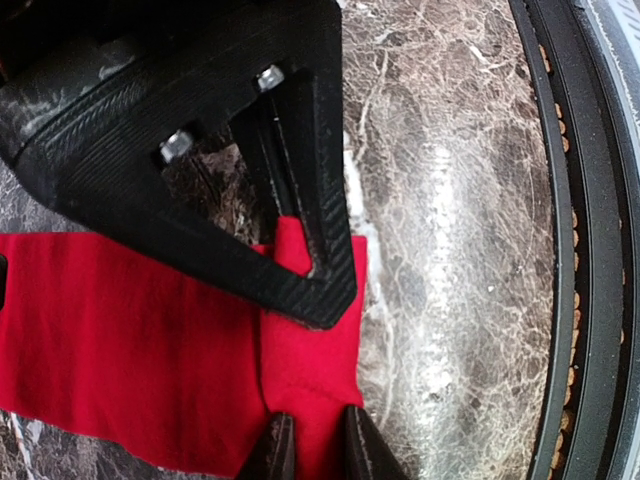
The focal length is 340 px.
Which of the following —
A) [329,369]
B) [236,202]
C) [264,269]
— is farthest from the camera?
[236,202]

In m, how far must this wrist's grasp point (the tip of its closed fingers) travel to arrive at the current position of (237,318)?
0.04

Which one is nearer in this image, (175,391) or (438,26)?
(175,391)

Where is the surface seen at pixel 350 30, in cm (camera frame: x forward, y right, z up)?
(12.8, 1.7, 9.1)

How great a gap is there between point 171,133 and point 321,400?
76mm

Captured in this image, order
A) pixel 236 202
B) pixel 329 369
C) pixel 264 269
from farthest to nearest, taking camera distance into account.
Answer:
pixel 236 202 > pixel 329 369 > pixel 264 269

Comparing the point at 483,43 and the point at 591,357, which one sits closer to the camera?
the point at 591,357

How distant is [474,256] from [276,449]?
86mm

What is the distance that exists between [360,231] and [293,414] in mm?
60

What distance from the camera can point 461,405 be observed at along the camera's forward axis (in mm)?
98

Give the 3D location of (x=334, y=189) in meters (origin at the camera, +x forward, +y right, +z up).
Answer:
(0.079, 0.005, 0.012)

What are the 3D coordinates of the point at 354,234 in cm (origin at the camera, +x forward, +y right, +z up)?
(11.1, 1.4, 0.2)

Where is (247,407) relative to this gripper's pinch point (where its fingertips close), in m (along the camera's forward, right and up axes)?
(0.004, -0.022, 0.002)

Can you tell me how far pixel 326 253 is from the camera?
0.273ft

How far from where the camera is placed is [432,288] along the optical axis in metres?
0.11

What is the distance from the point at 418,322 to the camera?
0.10m

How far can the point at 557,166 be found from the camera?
112 mm

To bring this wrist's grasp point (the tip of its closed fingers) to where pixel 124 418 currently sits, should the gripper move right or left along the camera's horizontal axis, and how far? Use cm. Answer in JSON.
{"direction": "left", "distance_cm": 6.8}

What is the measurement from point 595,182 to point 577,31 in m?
0.10

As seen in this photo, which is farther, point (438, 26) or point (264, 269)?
point (438, 26)

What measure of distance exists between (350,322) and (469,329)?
1.66 inches

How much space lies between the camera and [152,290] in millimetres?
106

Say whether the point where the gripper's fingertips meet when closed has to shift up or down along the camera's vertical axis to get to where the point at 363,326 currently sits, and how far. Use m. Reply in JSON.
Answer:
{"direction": "up", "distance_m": 0.025}

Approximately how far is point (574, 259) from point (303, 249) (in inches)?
4.11

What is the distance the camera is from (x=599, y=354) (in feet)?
0.32

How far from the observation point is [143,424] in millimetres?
97

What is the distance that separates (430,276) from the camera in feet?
0.35
